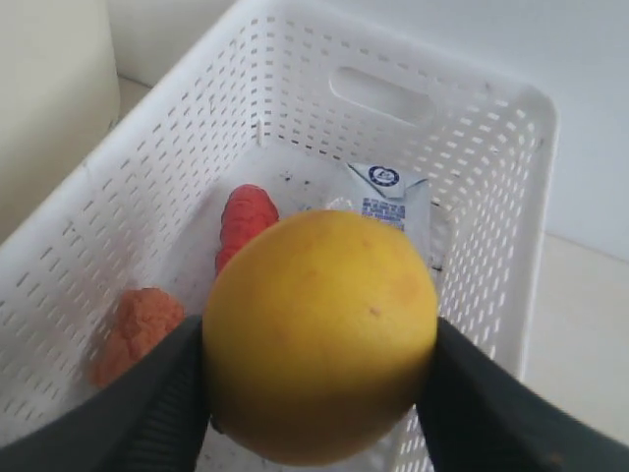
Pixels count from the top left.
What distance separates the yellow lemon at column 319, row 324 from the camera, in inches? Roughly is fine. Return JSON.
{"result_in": 4}
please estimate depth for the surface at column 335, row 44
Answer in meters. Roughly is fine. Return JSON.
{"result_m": 0.23}
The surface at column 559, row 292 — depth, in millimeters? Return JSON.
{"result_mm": 256}
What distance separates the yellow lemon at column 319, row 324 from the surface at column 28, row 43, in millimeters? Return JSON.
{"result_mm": 164}
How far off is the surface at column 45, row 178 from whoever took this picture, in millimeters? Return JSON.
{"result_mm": 226}
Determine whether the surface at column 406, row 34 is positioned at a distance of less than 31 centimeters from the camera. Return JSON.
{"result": true}
